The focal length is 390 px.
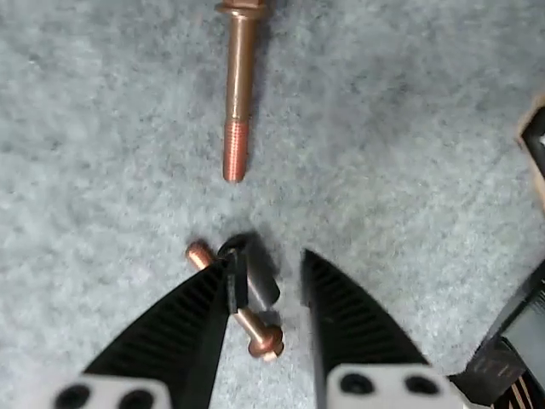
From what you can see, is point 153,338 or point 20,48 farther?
point 20,48

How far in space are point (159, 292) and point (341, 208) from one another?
3.91 inches

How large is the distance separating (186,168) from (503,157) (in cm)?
13.4

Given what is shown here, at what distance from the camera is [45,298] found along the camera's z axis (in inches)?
7.68

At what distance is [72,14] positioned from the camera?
0.14 meters

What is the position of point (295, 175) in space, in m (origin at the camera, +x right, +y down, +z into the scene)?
(0.014, -0.011, 0.166)

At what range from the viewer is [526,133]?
0.525ft

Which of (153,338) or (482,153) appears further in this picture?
(482,153)

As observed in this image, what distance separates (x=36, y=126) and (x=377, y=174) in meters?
0.14

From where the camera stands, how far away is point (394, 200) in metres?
0.17

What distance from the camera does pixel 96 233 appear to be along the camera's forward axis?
178 millimetres

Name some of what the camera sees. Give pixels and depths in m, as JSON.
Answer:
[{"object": "mat", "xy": [408, 127], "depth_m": 0.158}, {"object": "loose bolt", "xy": [238, 85], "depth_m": 0.145}, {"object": "sleeved bolt", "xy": [255, 328], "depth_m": 0.195}]

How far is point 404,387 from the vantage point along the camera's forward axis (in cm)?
7.6

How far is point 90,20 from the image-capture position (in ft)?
0.45

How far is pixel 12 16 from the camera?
0.14m

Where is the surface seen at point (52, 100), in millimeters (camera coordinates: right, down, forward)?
(-80, -38, 148)

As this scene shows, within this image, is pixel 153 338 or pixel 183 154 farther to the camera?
pixel 183 154

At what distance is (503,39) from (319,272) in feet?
0.37
